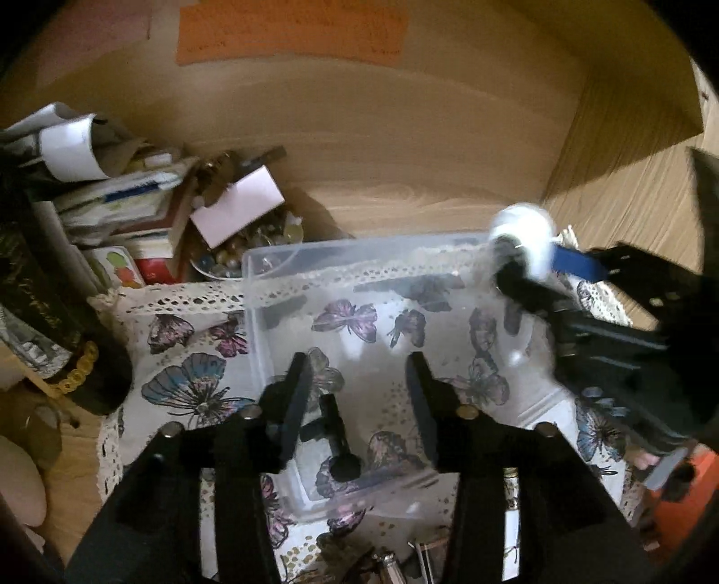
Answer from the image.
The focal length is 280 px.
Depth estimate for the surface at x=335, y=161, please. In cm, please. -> ~26.4 cm
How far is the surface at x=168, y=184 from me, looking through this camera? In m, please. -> ~0.133 m
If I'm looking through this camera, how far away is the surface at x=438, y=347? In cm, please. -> ~23.1 cm
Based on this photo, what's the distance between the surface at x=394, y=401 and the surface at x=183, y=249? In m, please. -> ~0.206 m
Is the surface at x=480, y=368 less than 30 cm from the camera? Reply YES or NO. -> YES
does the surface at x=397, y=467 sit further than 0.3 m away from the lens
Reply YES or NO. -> NO
